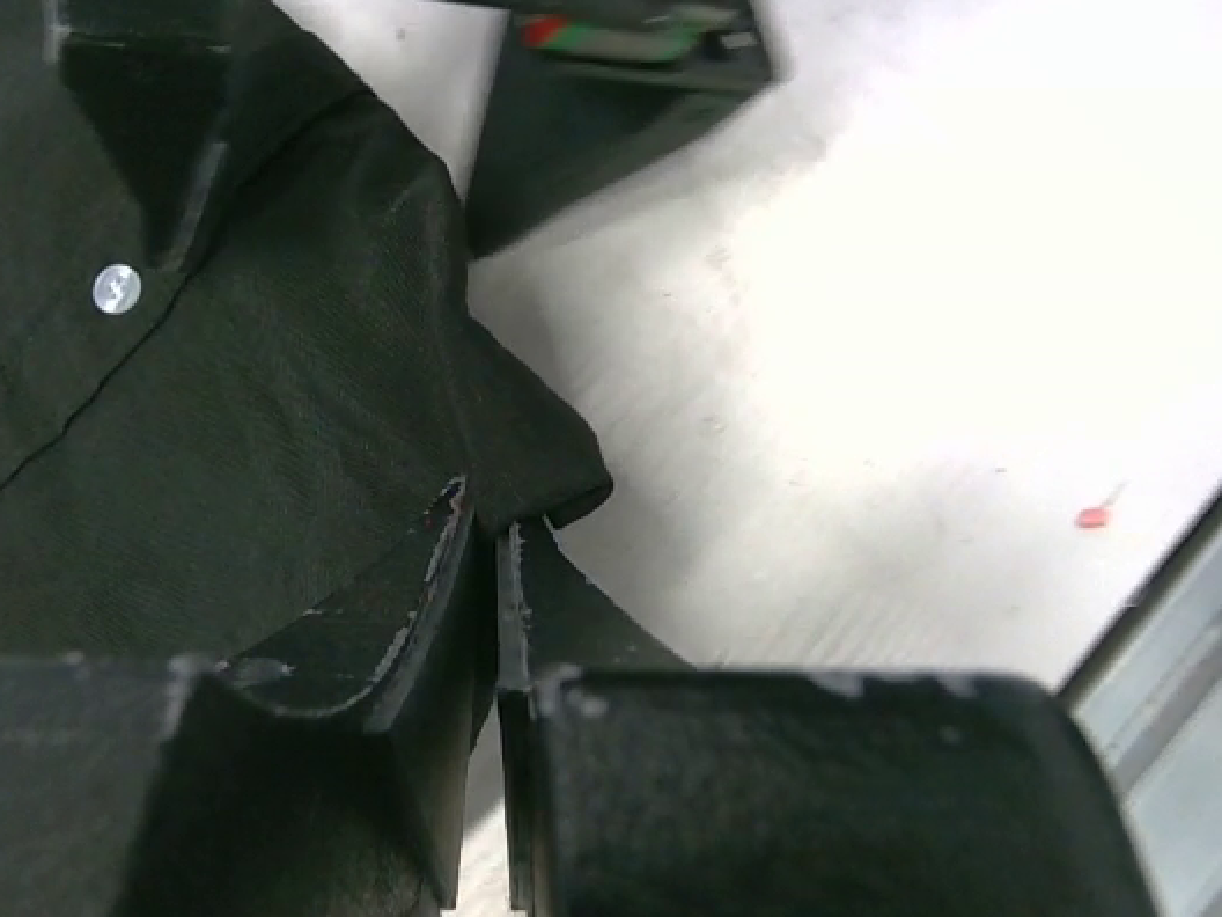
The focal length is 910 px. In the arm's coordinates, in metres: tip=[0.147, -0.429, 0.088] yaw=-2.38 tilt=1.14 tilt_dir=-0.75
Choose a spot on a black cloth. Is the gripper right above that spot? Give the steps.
Black cloth: at (135, 411)
Spot straight below the gripper: (543, 539)
Offset right in the image ≈ -0.094 m
Offset up in the image ≈ 0.027 m
Image right, in the arm's axes = (cos(yaw), sin(yaw)) = (cos(-2.38), sin(-2.38)) = (-0.724, -0.690)
Image up, in the arm's axes = (-sin(yaw), cos(yaw)) = (0.690, -0.724)
Move = offset right * image right + offset up * image up = -0.094 * (-0.724, -0.690) + 0.027 * (0.690, -0.724) = (0.087, 0.045) m
New position = tip + move = (0.147, -0.429) + (0.087, 0.045) = (0.234, -0.384) m
Distance to move = sqrt(0.087^2 + 0.045^2) = 0.098 m
Lined up (within 0.02 m)? 0.098 >= 0.02, so no
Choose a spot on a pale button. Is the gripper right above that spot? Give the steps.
Pale button: at (114, 290)
Spot straight below the gripper: (543, 539)
Offset right in the image ≈ -0.103 m
Offset up in the image ≈ 0.058 m
Image right, in the arm's axes = (cos(yaw), sin(yaw)) = (cos(-2.38), sin(-2.38)) = (-0.724, -0.690)
Image up, in the arm's axes = (-sin(yaw), cos(yaw)) = (0.690, -0.724)
Move = offset right * image right + offset up * image up = -0.103 * (-0.724, -0.690) + 0.058 * (0.690, -0.724) = (0.115, 0.029) m
New position = tip + move = (0.147, -0.429) + (0.115, 0.029) = (0.262, -0.400) m
Distance to move = sqrt(0.115^2 + 0.029^2) = 0.119 m
Lined up (within 0.02 m)? 0.119 >= 0.02, so no
